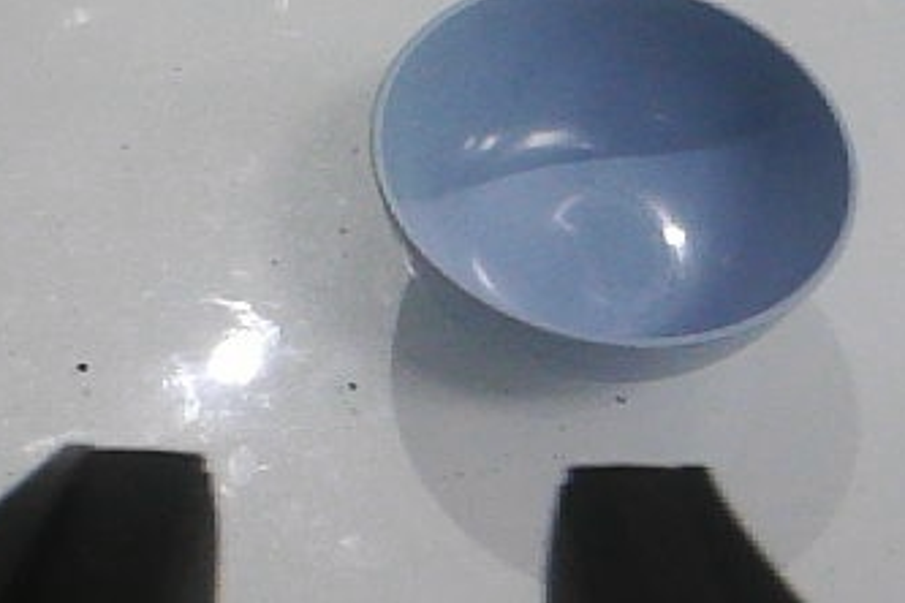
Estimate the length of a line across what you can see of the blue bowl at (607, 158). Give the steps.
Actual span: about 13.3 cm
Edges: (400, 56), (825, 269)
Span in pixels = sqrt((825 - 400)^2 + (269 - 56)^2) = 475 px
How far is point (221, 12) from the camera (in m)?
0.474
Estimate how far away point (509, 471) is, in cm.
37.3
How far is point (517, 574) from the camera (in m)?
0.354
